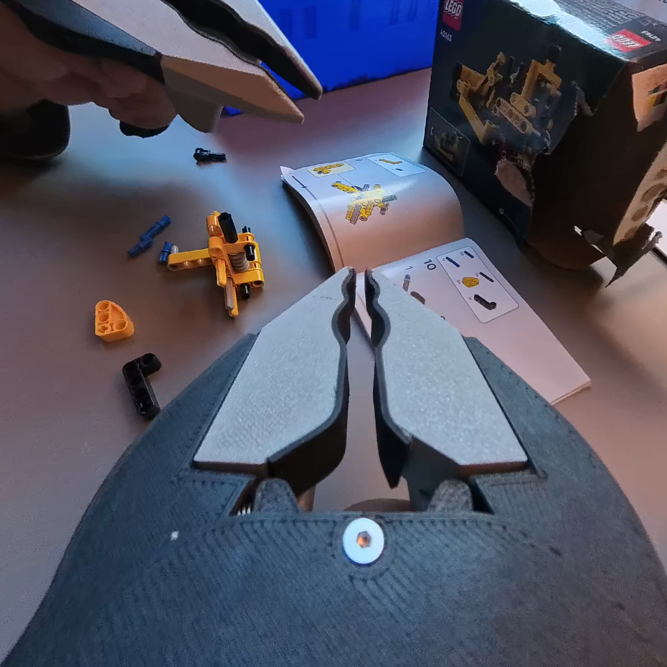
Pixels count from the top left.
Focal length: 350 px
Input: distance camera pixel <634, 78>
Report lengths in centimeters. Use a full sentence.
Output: The range from the camera to pixel <634, 78> is 12.8 cm.
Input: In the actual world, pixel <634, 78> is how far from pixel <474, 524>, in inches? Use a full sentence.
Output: The distance of pixel <634, 78> from pixel <474, 524> is about 7.5 in.
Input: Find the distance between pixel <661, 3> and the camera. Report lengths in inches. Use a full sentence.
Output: In this image, the depth of pixel <661, 3> is roughly 6.8 in.
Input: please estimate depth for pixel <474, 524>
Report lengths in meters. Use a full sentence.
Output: The camera sees pixel <474, 524> at a depth of 0.053 m.
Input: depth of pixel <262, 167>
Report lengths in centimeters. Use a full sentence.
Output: The camera is separated from pixel <262, 167> by 27.6 cm.
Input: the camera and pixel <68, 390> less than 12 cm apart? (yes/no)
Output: No.
